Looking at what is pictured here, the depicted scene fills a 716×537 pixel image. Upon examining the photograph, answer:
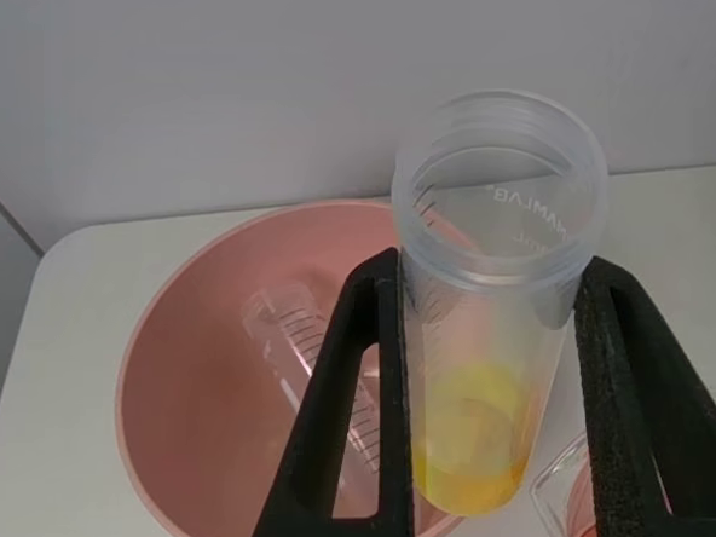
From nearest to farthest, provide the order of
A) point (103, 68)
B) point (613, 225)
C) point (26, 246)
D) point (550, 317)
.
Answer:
point (550, 317) < point (103, 68) < point (613, 225) < point (26, 246)

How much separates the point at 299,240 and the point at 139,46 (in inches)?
4.12

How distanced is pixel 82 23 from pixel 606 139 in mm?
242

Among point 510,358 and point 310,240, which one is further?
point 310,240

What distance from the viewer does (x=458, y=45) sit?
33.5 centimetres

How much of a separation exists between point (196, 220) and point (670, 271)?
9.74 inches

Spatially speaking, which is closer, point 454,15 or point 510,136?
point 510,136

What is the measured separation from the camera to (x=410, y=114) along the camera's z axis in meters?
0.370

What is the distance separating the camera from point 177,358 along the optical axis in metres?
0.319

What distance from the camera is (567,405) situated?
33.4 cm

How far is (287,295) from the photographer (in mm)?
331

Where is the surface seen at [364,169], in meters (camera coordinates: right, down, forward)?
(0.005, -0.050, 0.404)

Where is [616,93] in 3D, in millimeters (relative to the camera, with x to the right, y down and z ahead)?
(120, -81, 356)

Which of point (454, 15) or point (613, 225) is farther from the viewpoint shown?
point (613, 225)

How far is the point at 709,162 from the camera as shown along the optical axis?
0.394 meters

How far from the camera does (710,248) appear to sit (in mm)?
365

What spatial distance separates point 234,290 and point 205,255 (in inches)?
0.87

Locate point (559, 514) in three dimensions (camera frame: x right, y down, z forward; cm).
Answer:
(8.1, 9.9, 30.4)

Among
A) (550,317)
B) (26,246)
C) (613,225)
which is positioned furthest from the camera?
(26,246)

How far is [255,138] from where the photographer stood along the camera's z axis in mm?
384

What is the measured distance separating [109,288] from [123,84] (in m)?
0.112

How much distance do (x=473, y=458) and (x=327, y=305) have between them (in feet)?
0.673

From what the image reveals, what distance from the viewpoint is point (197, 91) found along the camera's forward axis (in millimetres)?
359
